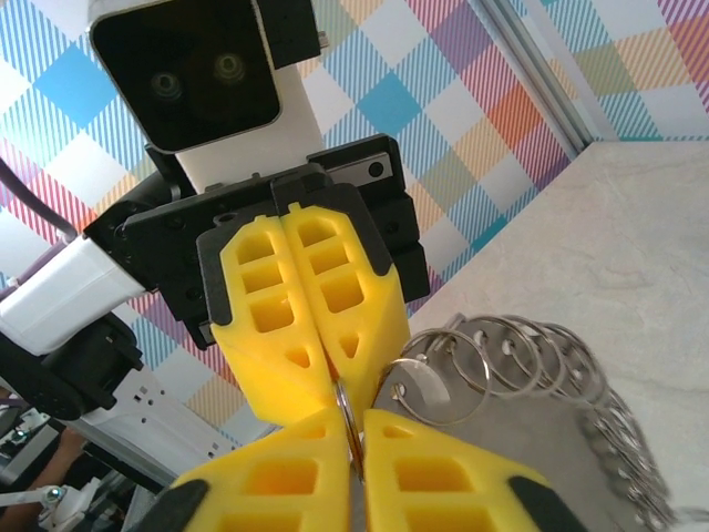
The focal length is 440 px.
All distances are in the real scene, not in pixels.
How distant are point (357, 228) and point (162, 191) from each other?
0.17 m

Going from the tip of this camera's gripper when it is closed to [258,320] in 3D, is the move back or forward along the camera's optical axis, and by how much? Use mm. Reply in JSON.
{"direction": "forward", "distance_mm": 21}

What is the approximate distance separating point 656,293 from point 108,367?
1.921 feet

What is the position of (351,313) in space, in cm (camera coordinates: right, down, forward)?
(0.1, 1.1, 10.9)

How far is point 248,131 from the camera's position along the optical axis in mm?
137

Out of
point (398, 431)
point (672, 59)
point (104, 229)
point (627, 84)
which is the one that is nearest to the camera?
point (398, 431)

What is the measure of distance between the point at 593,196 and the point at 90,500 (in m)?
1.46

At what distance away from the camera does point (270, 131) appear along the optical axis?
14.6cm

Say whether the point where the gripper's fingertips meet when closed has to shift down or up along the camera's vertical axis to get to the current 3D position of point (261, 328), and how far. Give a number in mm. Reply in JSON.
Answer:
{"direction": "up", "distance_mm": 19}

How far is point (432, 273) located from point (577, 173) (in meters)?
0.31

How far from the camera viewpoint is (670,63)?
0.58 metres

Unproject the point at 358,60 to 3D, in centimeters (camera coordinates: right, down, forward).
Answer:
(1.5, -34.8, 72.8)

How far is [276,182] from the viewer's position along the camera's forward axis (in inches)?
5.73

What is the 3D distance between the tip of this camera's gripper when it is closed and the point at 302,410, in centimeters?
1.6

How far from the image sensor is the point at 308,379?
0.10m

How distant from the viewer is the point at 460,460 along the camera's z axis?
0.07 metres

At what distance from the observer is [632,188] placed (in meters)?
0.63

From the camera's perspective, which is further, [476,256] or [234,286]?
[476,256]

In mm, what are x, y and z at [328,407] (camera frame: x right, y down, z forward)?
(-5, 31, 96)

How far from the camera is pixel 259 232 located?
0.13 metres

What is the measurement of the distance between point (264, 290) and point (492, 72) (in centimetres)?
80.6

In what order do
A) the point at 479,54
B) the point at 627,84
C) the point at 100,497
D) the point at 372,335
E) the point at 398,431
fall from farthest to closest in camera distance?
the point at 100,497 > the point at 479,54 > the point at 627,84 > the point at 372,335 > the point at 398,431

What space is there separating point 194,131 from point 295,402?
0.09 metres

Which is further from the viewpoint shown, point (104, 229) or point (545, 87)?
point (545, 87)

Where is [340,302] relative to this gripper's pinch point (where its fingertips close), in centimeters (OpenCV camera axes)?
(-0.4, -2.6, 2.4)

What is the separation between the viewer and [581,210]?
0.68 metres

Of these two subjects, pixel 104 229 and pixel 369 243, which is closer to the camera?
pixel 369 243
